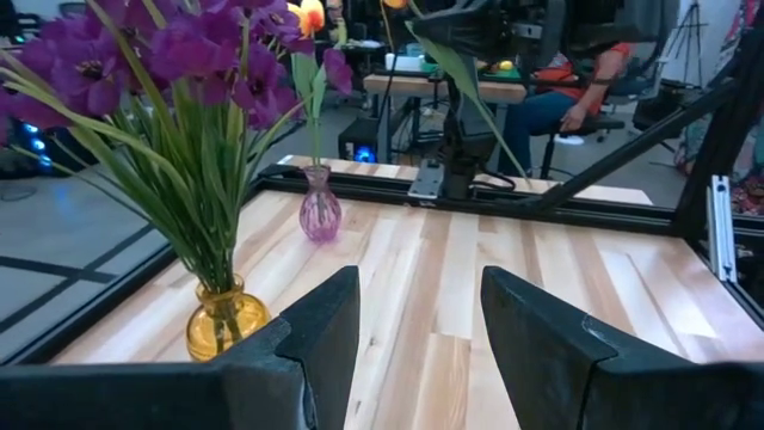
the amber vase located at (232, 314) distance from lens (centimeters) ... 29.1
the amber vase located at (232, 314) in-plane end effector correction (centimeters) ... 12.7 to the left, 11.2 down
